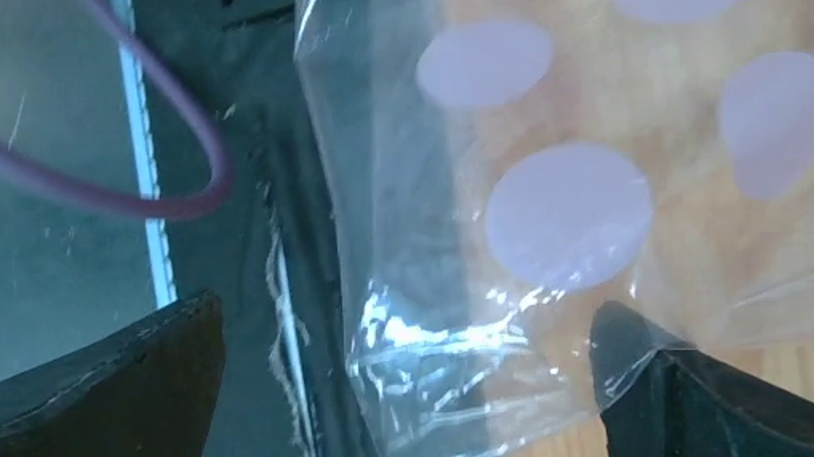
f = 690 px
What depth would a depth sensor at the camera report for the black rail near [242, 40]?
27.2 cm.

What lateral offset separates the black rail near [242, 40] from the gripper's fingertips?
7.0 cm to the left.

